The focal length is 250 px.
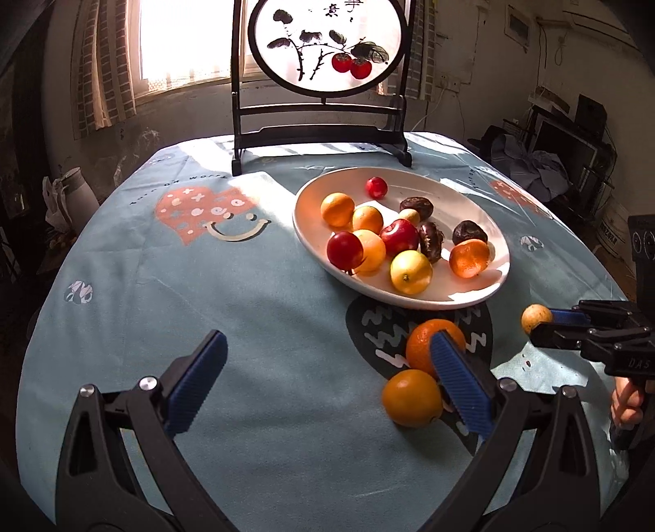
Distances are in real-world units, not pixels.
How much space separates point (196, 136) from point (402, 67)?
890 millimetres

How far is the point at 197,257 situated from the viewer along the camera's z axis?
240 mm

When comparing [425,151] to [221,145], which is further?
[425,151]

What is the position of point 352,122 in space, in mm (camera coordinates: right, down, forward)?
(117, -643, 1054)

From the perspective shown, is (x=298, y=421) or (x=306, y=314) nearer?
(x=298, y=421)

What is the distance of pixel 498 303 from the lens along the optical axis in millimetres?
221

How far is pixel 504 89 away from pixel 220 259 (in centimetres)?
173.1

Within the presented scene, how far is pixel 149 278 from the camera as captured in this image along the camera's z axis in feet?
0.691

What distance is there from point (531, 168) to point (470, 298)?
1.171m

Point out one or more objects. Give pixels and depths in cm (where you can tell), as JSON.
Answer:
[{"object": "light blue printed cloth", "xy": [205, 287], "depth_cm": 21.4}, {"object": "black-framed round painted screen", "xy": [324, 45], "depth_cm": 35.0}, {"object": "loose oranges", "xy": [412, 397], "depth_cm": 12.8}, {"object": "white jug", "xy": [78, 192]}, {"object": "plate", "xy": [409, 180], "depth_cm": 36.2}]

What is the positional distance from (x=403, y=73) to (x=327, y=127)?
212mm

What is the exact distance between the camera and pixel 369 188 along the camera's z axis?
33.8cm

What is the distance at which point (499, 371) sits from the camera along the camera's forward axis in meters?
0.166

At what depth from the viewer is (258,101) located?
35.23 inches

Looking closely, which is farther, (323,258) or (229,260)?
(229,260)

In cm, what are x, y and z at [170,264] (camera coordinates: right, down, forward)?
(-16.5, 0.5, 22.8)

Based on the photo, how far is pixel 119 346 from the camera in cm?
15.4

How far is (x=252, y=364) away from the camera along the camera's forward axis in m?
0.168
